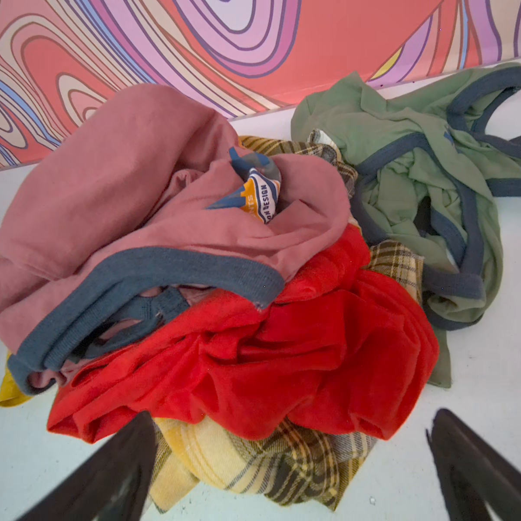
Before grasping the red cloth at x=326, y=361, does the gripper need to go left? -> no
Teleop check — nudging the hand 5 centimetres forward, would it still be short of the red cloth at x=326, y=361? -> yes
